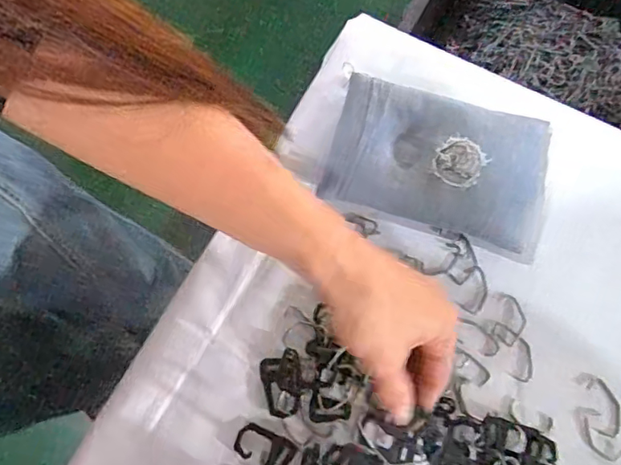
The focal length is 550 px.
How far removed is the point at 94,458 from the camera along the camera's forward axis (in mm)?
397

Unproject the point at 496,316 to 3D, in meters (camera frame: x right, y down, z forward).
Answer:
(0.142, 0.064, 0.413)

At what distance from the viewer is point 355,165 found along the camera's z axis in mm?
429

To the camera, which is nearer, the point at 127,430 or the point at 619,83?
the point at 127,430

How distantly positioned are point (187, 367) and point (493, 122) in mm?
300

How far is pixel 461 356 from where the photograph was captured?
1.335ft

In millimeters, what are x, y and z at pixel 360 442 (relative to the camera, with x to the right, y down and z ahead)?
(36, 151, 394)

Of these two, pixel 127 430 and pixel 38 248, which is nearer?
pixel 127 430

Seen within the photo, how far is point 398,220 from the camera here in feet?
1.40

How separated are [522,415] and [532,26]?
420 mm

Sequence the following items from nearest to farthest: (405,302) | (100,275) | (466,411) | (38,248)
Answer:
1. (405,302)
2. (466,411)
3. (38,248)
4. (100,275)

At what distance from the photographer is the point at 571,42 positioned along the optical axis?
1.875ft

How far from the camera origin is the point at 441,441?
390 millimetres

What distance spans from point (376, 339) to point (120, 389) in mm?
222

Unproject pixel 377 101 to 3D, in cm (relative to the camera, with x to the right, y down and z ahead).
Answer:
(5.4, -10.5, 43.6)

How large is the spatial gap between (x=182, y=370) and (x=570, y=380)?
0.946ft

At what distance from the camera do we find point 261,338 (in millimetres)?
418

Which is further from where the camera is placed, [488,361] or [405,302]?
[488,361]

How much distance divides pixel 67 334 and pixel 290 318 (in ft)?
0.95

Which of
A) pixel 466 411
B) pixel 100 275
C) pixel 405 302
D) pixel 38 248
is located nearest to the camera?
pixel 405 302

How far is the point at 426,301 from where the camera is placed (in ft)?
0.95

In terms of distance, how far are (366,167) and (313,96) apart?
82 millimetres

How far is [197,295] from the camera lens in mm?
431
